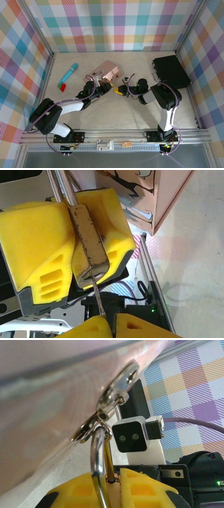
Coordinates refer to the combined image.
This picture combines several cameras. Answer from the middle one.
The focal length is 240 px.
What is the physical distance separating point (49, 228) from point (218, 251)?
0.230 m

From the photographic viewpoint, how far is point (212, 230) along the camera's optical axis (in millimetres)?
286

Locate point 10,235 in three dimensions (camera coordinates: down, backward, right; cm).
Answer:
(-0.7, -9.3, -4.0)

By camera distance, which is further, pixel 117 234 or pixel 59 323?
pixel 59 323

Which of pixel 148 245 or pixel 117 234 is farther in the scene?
pixel 148 245

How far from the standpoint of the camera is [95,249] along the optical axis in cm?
8.6

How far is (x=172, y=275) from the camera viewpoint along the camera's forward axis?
1.398 ft

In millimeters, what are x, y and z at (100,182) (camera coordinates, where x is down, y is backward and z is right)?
(-37, -122, -6)

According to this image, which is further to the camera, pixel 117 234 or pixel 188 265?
pixel 188 265

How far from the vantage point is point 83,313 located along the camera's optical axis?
1.487 ft

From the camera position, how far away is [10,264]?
0.094 m

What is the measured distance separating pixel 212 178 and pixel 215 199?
0.101 ft

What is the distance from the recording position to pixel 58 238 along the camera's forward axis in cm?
8.6

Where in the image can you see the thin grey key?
(100, 301)

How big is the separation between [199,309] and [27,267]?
0.272 metres

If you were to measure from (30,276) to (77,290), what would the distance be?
0.207ft

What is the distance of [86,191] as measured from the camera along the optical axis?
0.097 metres

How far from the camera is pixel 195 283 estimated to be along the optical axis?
32.8 cm

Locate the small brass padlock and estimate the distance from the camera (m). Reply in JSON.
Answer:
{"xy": [89, 245], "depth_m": 0.085}
